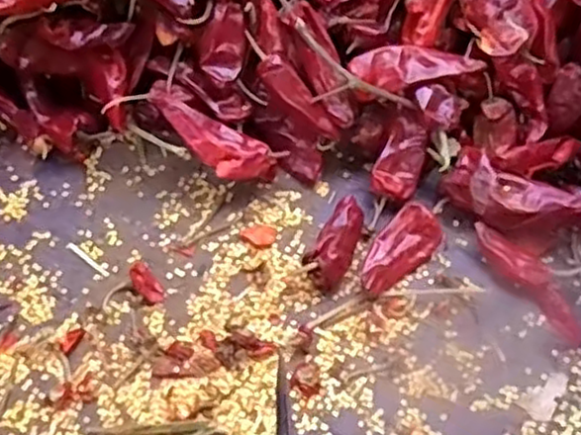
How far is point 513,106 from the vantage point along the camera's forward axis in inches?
19.05

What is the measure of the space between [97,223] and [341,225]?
158mm

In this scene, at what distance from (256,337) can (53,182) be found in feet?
0.573

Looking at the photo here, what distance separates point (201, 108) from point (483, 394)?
252 millimetres

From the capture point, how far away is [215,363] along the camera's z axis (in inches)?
16.70

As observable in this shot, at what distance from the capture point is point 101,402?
16.32 inches

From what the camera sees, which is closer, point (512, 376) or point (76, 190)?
point (512, 376)

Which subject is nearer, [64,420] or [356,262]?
[64,420]

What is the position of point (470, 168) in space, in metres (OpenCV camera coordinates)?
(0.115, -0.031, 0.463)

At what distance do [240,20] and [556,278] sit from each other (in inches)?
10.20

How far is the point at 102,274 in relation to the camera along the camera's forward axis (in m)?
0.456

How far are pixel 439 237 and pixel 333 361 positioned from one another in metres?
0.104

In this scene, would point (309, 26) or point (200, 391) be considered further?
point (309, 26)

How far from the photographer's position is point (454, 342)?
1.442ft

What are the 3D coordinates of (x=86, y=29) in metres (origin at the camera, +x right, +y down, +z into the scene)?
(-0.130, -0.120, 0.464)

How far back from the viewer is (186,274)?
455mm

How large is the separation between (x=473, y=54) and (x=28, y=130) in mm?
298

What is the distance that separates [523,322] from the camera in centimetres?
44.3

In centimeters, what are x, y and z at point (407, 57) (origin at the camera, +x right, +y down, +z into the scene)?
(7.5, -10.2, 46.2)

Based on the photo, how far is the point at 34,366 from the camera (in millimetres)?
425

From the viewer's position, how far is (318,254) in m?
0.439
